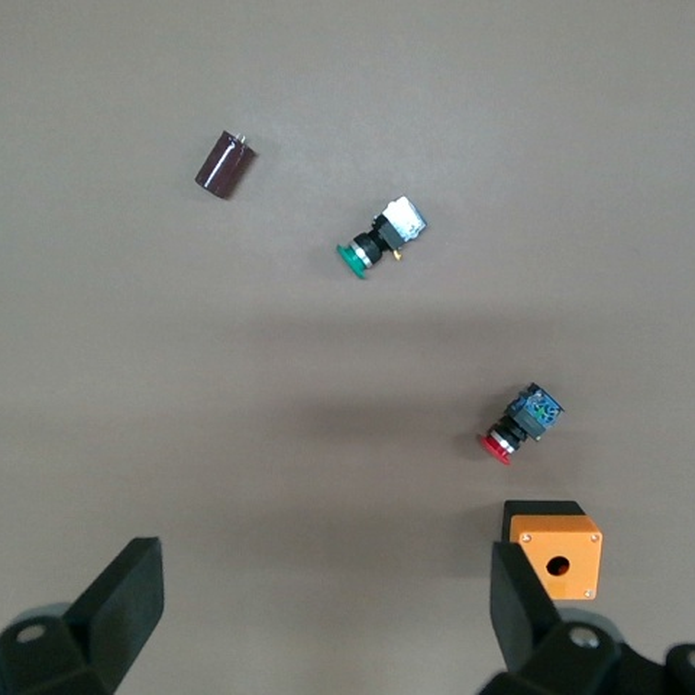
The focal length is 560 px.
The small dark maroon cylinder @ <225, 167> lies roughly 401 mm from the fingertips.
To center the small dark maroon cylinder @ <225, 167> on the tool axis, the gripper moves 109 mm to the left and 179 mm up.
